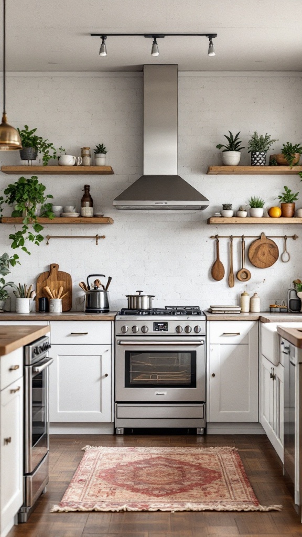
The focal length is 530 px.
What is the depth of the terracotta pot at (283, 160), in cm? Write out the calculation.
Edges: (269, 159), (299, 159)
Physical size ≈ 28.4 cm
Apparent size = 299 - 269 = 30 px
Distance = focal length · physical size / apparent size = 530 · 28.4 / 30 = 501.7 cm
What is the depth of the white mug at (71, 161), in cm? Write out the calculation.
Edges: (57, 160), (82, 160)
Physical size ≈ 22.7 cm
Apparent size = 82 - 57 = 25 px
Distance = focal length · physical size / apparent size = 530 · 22.7 / 25 = 481.2 cm
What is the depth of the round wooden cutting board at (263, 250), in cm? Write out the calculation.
Edges: (251, 264), (274, 241)
Physical size ≈ 30.7 cm
Apparent size = √((274 - 251)² + (264 - 241)²) = 33 px
Distance = focal length · physical size / apparent size = 530 · 30.7 / 33 = 493.1 cm
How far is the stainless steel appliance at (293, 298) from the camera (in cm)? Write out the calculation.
Edges: (293, 288), (294, 312)
Physical size ≈ 22.6 cm
Apparent size = √((294 - 293)² + (312 - 288)²) = 24 px
Distance = focal length · physical size / apparent size = 530 · 22.6 / 24 = 499.1 cm
